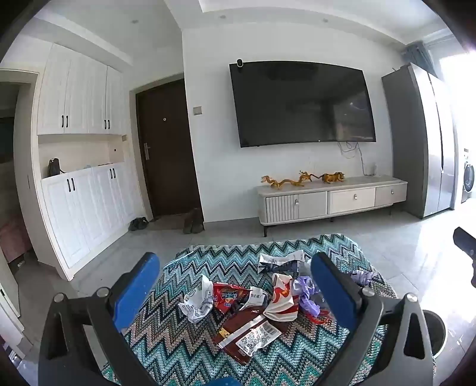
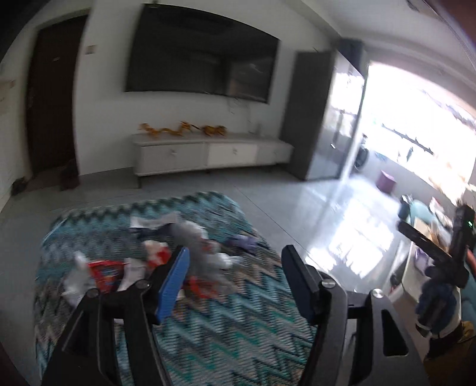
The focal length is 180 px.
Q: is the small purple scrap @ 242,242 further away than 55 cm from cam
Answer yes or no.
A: No.
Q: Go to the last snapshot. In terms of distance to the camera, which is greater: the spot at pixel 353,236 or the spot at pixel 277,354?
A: The spot at pixel 353,236.
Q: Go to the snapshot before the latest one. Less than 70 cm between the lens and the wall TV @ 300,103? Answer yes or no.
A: No.
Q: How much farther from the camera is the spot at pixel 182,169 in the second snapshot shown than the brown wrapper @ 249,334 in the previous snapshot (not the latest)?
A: 134 cm.
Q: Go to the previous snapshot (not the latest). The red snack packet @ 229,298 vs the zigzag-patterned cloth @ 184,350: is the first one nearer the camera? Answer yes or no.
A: No.
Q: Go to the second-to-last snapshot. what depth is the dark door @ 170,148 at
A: 240 cm.
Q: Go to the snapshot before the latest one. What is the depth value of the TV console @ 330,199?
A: 154 cm.
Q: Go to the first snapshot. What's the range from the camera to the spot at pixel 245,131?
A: 165 cm.
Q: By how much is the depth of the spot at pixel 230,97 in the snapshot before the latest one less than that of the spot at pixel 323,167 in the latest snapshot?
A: 63 cm.
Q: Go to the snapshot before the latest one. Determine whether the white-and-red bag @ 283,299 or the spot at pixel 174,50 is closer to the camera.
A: The white-and-red bag @ 283,299.
